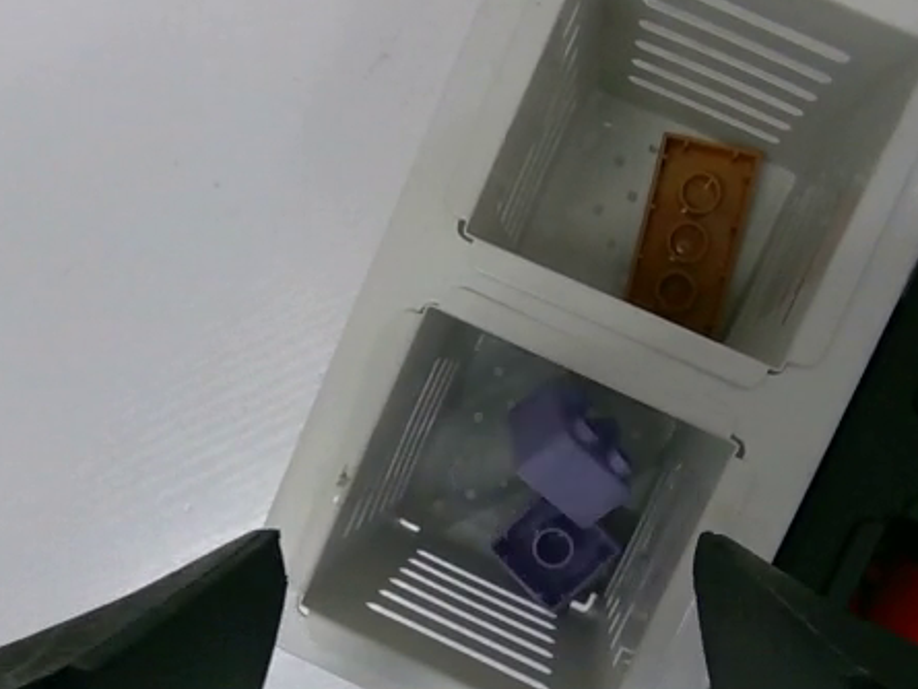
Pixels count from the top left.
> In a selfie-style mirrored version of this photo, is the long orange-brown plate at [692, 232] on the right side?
no
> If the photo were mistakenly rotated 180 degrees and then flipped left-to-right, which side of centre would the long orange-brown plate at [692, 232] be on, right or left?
right
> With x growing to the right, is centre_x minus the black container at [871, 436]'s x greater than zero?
no
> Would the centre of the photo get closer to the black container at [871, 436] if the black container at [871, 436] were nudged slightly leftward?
yes
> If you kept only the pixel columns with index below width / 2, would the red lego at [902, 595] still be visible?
no
